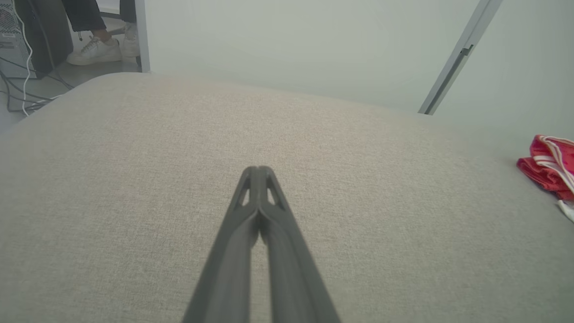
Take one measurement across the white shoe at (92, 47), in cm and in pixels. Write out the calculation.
Actual size ≈ 14.7 cm
Edges: (91, 38), (94, 63)
Apparent size = √((94 - 91)² + (63 - 38)²) = 25 px
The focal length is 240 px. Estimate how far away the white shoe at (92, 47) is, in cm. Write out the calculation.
Distance from the camera = focal length · actual size / apparent size = 240 · 14.7 / 25 = 141.1 cm
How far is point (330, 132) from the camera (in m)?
0.382
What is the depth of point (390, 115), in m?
0.486
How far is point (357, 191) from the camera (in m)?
0.287
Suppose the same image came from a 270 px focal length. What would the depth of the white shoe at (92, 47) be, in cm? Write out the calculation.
Distance from the camera = focal length · actual size / apparent size = 270 · 14.7 / 25 = 158.8 cm
